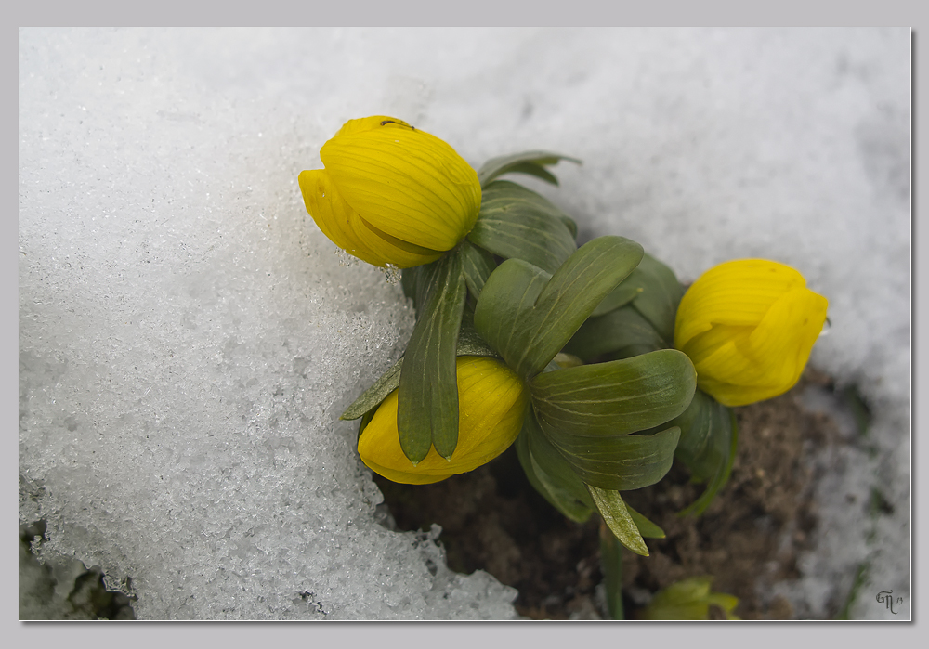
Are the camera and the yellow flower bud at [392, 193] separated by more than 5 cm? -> yes
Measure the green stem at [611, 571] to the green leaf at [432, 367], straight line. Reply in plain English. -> Looks like 5.8 cm.
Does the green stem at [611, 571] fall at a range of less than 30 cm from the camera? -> yes
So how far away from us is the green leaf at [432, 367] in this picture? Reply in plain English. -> Roughly 9.5 cm.
